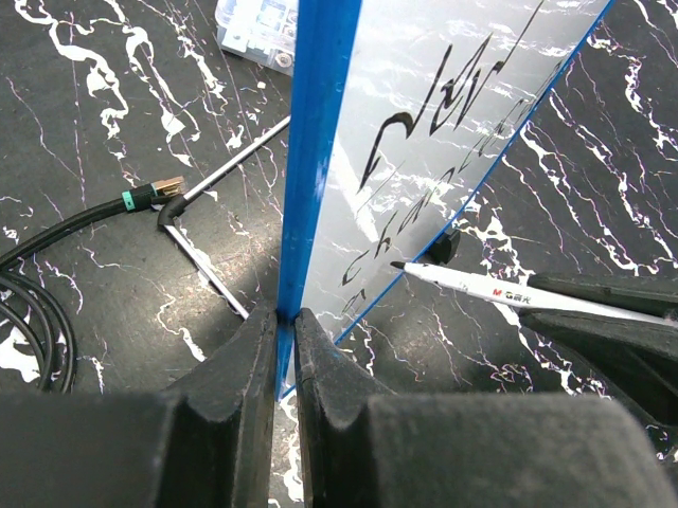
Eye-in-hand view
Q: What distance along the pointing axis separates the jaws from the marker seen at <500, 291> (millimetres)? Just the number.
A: 32
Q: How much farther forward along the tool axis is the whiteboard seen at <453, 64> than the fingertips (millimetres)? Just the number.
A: 19
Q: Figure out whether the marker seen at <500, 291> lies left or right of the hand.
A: right
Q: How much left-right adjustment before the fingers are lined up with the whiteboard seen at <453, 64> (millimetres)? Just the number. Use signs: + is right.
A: 40
